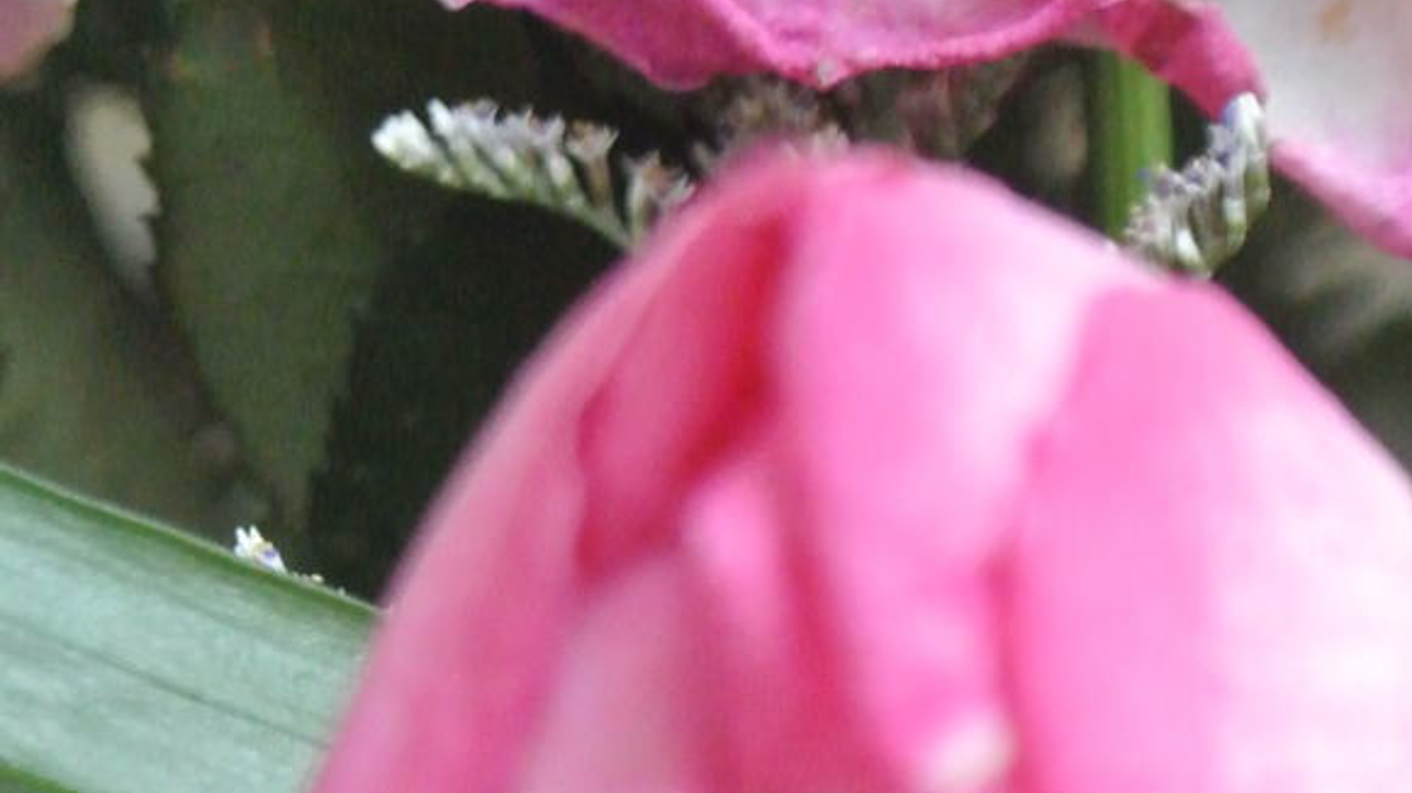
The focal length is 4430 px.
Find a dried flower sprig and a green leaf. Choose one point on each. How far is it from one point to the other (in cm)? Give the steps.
Dried flower sprig: pixel (534, 166), depth ~ 19.0 cm
Green leaf: pixel (300, 171), depth ~ 21.2 cm
Offset in the image plane ~ 1.4 cm
Depth offset = 21.2 - 19.0 = 2.2 cm
Distance = sqrt(offset in the image plane**2 + depth offset**2) = sqrt(1.4**2 + 2.2**2) = 2.6 cm
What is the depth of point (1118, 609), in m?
0.12
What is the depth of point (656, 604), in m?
0.12
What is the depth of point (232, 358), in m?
0.21
